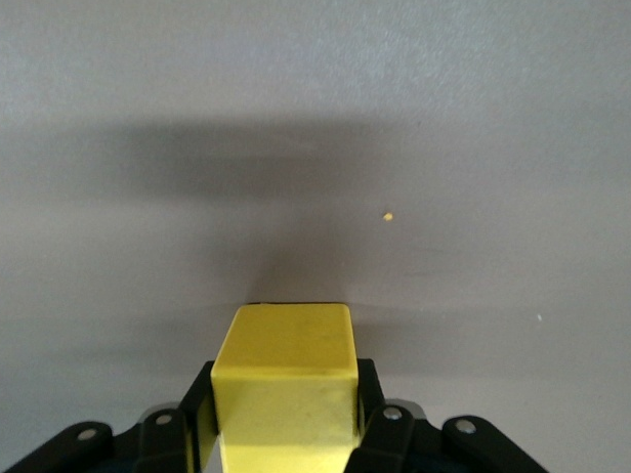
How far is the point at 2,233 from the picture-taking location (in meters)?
0.168

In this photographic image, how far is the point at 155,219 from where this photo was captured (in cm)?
16.4

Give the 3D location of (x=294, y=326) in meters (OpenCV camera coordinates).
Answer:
(-0.008, 0.035, 0.157)

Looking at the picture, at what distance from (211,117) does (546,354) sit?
0.175m

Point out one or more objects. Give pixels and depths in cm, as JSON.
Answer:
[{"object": "block", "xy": [284, 382], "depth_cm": 13.0}]

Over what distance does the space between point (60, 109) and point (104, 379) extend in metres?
0.124

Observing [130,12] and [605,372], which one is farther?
[605,372]

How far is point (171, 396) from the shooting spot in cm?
19.0

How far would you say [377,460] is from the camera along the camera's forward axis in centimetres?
8.8

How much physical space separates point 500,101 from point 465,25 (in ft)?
0.098

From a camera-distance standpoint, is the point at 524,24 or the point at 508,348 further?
the point at 508,348

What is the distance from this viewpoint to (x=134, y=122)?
15.2cm

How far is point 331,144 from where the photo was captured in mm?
152

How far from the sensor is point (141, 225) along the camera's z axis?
165mm

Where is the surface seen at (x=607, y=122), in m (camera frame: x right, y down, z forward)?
(0.109, -0.042, 0.146)

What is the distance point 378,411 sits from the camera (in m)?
0.116

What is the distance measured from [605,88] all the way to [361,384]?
0.452 ft
